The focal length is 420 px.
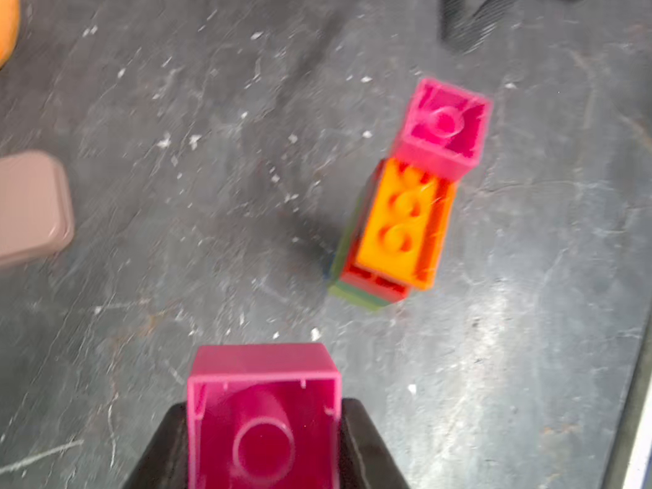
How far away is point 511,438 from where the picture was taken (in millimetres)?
303

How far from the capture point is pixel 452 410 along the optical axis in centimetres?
30.1

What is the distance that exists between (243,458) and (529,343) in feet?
0.94

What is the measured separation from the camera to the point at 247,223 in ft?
1.00

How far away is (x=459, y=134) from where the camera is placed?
0.19 m

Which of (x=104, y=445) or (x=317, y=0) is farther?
(x=317, y=0)

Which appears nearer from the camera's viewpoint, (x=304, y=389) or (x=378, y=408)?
(x=304, y=389)

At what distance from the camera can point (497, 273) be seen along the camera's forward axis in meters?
0.33

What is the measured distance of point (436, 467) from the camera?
29.0 centimetres

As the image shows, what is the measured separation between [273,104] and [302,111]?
2.5 centimetres

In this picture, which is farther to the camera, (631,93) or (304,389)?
(631,93)

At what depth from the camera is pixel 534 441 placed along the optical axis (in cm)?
30.6

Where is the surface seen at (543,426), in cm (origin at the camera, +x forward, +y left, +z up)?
(30.9, -13.8, -10.8)

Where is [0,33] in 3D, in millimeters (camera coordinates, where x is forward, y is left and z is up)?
(260, 239, 144)

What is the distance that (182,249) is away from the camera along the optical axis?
29.3 centimetres

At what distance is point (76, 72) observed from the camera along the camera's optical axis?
0.31m

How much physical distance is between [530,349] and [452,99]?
20.1 centimetres

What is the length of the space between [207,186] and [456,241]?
0.19 meters

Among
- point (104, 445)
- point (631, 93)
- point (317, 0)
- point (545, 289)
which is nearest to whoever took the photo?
point (104, 445)

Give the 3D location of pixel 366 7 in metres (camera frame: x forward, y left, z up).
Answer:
(0.376, -0.036, 0.207)

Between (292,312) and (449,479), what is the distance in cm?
13.4

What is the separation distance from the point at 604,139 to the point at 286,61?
0.889ft

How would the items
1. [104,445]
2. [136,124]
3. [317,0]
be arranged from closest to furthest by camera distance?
[104,445]
[136,124]
[317,0]
